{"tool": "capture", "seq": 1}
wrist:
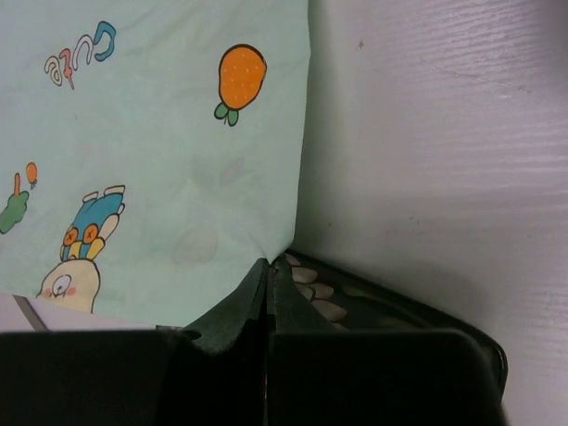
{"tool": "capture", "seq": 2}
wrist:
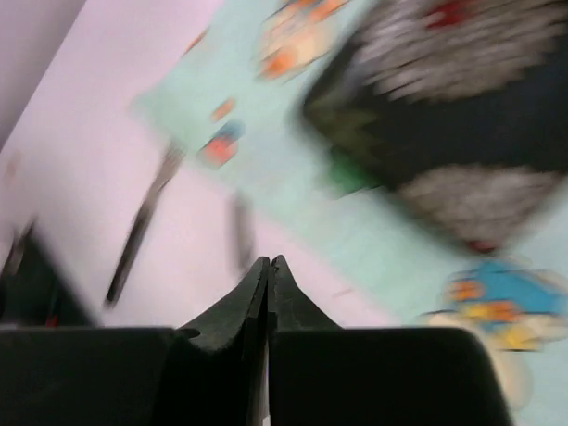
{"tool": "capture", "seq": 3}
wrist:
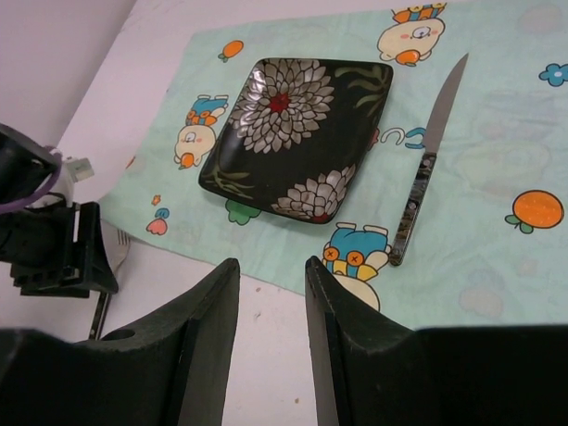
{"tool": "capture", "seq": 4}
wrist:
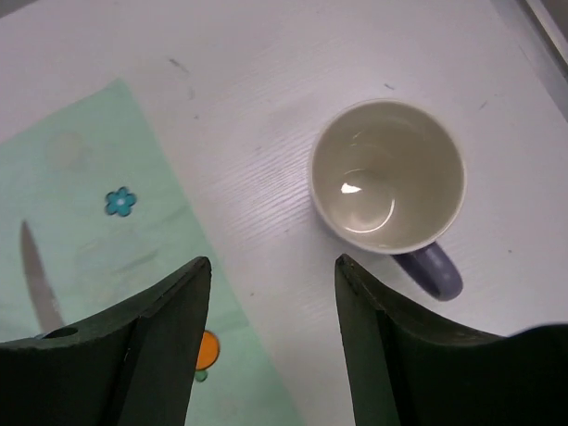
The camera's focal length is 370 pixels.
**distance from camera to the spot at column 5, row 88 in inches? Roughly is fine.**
The camera is 13 in from the spot at column 5, row 88.

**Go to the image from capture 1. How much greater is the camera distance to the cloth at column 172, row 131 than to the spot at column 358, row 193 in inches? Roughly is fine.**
2 in farther.

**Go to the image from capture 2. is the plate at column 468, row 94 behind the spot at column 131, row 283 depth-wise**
No

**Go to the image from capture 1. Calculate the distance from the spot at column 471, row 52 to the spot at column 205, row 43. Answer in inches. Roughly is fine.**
Close to 5 in.

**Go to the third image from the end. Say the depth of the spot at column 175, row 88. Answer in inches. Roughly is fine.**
16 in, roughly.

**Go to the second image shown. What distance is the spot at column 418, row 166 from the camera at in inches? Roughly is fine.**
I'd say 11 in.

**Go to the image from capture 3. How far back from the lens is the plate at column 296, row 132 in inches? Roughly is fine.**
17 in from the camera.

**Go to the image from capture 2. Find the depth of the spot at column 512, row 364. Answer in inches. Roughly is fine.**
9 in or so.

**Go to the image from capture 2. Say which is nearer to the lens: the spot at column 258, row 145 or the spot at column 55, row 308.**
Going with the spot at column 258, row 145.

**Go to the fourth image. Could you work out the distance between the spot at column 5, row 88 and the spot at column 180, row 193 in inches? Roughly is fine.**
Just about 8 in.

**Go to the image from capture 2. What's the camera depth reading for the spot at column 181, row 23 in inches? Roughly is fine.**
It's 16 in away.

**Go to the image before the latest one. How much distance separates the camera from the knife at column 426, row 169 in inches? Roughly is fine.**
It's about 14 in away.

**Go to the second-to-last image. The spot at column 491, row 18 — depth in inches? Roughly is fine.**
15 in, roughly.

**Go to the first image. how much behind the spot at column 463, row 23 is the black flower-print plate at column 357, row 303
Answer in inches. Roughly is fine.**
1 in behind.

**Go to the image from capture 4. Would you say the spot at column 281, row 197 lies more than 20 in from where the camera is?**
No

